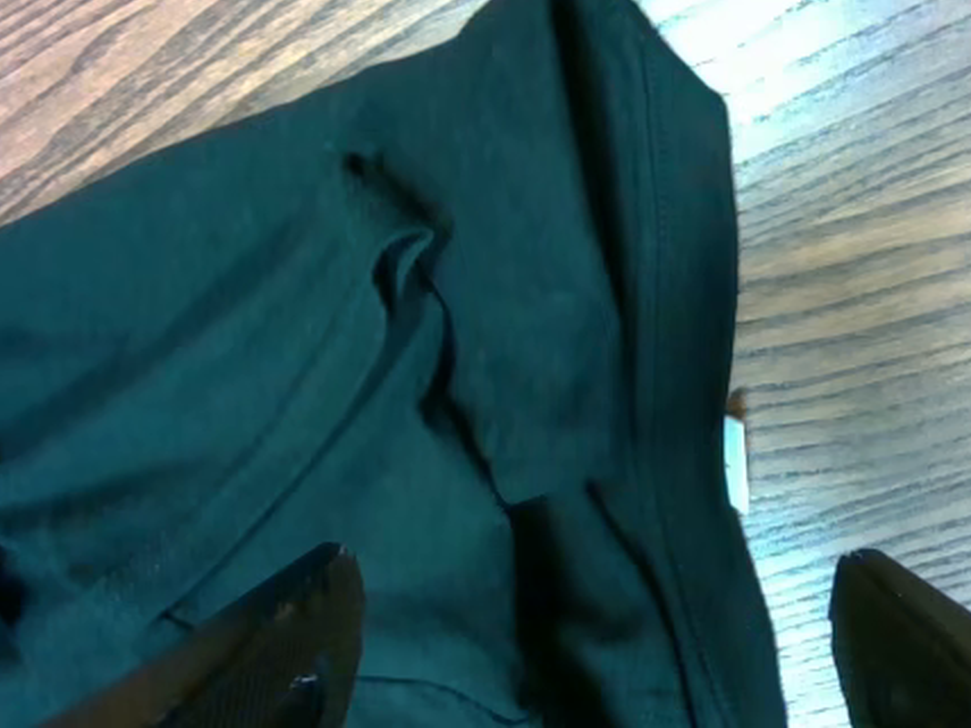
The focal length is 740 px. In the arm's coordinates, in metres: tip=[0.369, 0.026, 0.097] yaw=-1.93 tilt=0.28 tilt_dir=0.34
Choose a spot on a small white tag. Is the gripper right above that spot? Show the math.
Small white tag: at (733, 434)
Spot straight below the gripper: (663, 377)
Offset right in the image ≈ 0.018 m
Offset up in the image ≈ -0.017 m
Image right, in the arm's axes = (cos(yaw), sin(yaw)) = (cos(-1.93), sin(-1.93)) = (-0.352, -0.936)
Image up, in the arm's axes = (-sin(yaw), cos(yaw)) = (0.936, -0.352)
Move = offset right × image right + offset up × image up = 0.018 × (-0.352, -0.936) + (-0.017) × (0.936, -0.352) = (-0.022, -0.011) m
Target = tip + move = (0.369, 0.026) + (-0.022, -0.011) = (0.347, 0.015) m
Distance to move = √((-0.022)² + (-0.011)²) = 0.025 m
Lined up (within 0.02 m)? 0.025 ≥ 0.02, so no
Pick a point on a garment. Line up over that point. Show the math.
Garment: at (357, 332)
Spot straight below the gripper: (663, 377)
Offset right in the image ≈ -0.079 m
Offset up in the image ≈ 0.010 m
Image right, in the arm's axes = (cos(yaw), sin(yaw)) = (cos(-1.93), sin(-1.93)) = (-0.352, -0.936)
Image up, in the arm's axes = (-sin(yaw), cos(yaw)) = (0.936, -0.352)
Move = offset right × image right + offset up × image up = -0.079 × (-0.352, -0.936) + 0.010 × (0.936, -0.352) = (0.037, 0.070) m
Target = tip + move = (0.369, 0.026) + (0.037, 0.070) = (0.406, 0.096) m
Distance to move = √(0.037² + 0.070²) = 0.079 m
Already lined up (within 0.02 m)? 0.079 ≥ 0.02, so no
